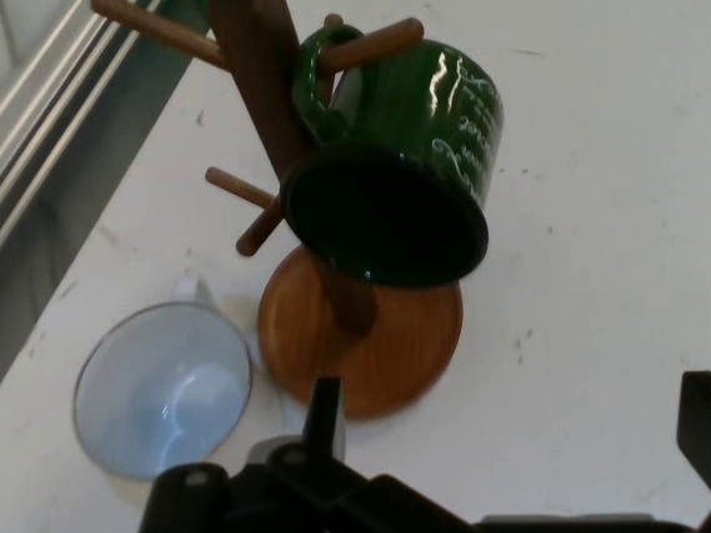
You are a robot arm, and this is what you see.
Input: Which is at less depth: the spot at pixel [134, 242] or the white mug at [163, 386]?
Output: The white mug at [163, 386]
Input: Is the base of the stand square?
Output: No, it's round.
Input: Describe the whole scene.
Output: A wooden stand with several pegs stands on a scuffed white surface, and a green mug with white writing hangs from one peg. A white mug sits upright to the left of the stand's base. Black gripper parts show along the bottom and right edges.
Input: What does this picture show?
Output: A wooden mug stand with a green mug hanging on it and a white mug beside it on a white surface, seen past a black gripper.
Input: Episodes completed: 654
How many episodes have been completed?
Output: 654 episodes
